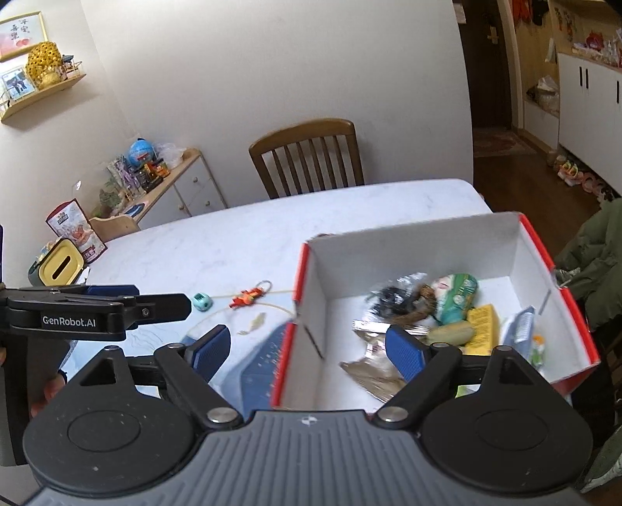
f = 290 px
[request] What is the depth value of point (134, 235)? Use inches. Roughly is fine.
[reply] Around 33 in.
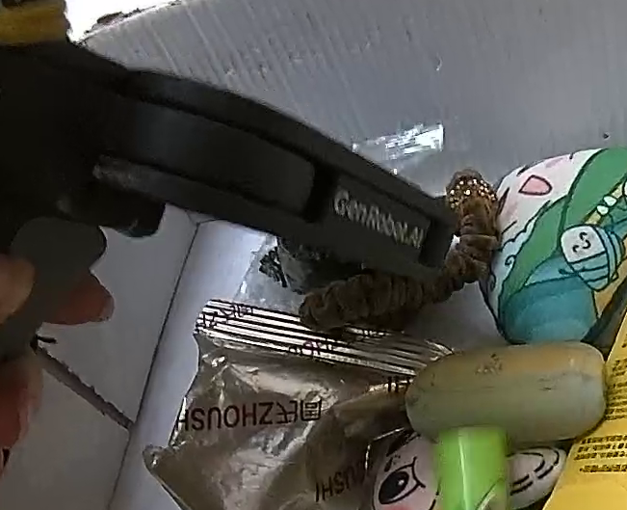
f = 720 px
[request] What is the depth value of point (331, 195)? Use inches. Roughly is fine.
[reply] Around 5 in.
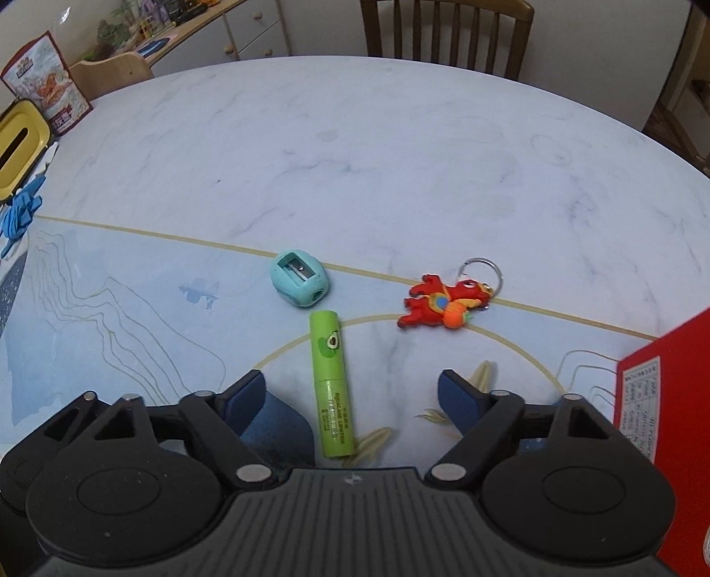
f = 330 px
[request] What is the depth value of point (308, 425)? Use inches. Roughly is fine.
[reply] Around 7 in.
